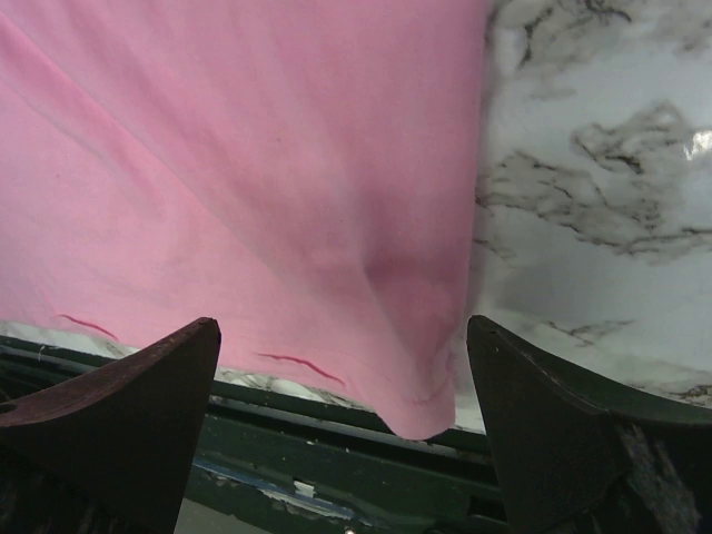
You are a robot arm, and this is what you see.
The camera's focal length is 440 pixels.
From the camera's point of view, how much farther is the spot at pixel column 483, row 57 than the spot at pixel column 52, row 513?
a) 2.9 centimeters b) 5.2 centimeters
b)
depth of the spot at pixel column 635, row 104
a) 18.6 centimeters b) 11.1 centimeters c) 4.0 centimeters d) 6.7 centimeters
b)
From the camera's point of view, is the spot at pixel column 343, row 356 more than 39 centimeters away?
a) Yes b) No
b)
The spot at pixel column 352, row 201 and the spot at pixel column 269, row 393: which one is nearer to the camera?
a) the spot at pixel column 352, row 201 b) the spot at pixel column 269, row 393
a)
What's the distance from my viewpoint to the spot at pixel column 83, row 181?
a) 78.3 centimeters b) 42.4 centimeters c) 22.9 centimeters
c)
Find the distance between the spot at pixel column 483, row 57 and the spot at pixel column 352, row 201.
a) 6.5 centimeters b) 4.2 centimeters
a)
How much is the distance from the spot at pixel column 52, row 513 to the spot at pixel column 83, row 181?
a) 20.5 centimeters b) 4.6 centimeters c) 9.7 centimeters
a)
